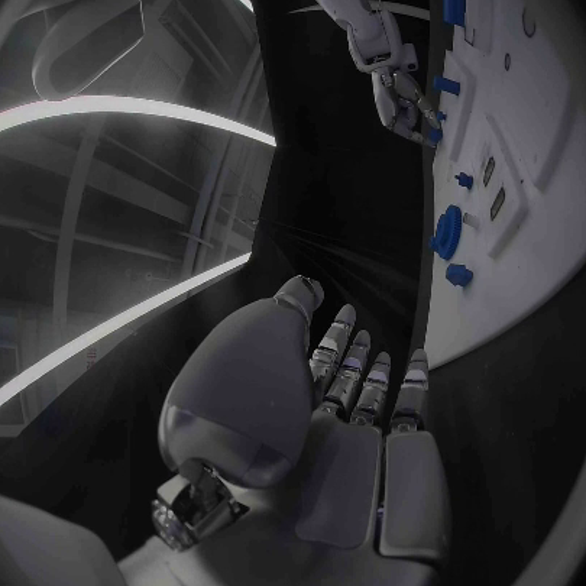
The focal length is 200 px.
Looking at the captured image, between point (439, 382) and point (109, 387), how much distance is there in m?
0.965

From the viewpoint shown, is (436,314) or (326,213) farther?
(326,213)

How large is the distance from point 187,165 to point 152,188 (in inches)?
21.33

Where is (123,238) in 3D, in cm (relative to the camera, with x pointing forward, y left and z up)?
(155.5, 177.3, 46.9)

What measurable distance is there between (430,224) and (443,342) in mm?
225

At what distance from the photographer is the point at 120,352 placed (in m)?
0.637

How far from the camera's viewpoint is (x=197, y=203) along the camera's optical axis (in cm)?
232.5

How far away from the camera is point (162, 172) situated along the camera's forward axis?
1.772 m

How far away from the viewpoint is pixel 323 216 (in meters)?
1.336

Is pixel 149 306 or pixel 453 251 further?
pixel 149 306

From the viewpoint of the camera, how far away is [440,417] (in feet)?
0.501

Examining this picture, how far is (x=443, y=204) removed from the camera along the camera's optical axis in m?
0.271

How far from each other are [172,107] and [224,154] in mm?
1527

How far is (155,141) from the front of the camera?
5.143ft

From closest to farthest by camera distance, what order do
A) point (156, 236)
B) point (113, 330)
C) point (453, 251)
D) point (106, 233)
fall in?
1. point (453, 251)
2. point (113, 330)
3. point (106, 233)
4. point (156, 236)

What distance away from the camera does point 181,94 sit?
65.48 inches

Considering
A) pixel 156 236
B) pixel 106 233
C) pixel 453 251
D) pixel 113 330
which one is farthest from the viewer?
pixel 156 236

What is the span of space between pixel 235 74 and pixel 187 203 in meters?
1.781

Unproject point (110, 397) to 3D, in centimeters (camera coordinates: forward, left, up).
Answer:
(50.0, 68.4, -32.2)

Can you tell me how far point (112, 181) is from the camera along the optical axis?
1.258 meters

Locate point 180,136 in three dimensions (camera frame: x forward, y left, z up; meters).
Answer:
(1.812, 1.322, 1.506)

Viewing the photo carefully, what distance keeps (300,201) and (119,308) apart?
2168 millimetres

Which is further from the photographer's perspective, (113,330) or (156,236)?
(156,236)
